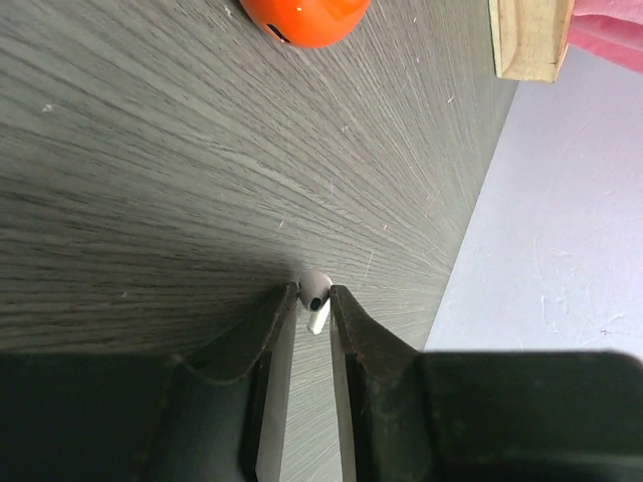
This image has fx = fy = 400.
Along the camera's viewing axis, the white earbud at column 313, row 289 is 5.9 inches out.
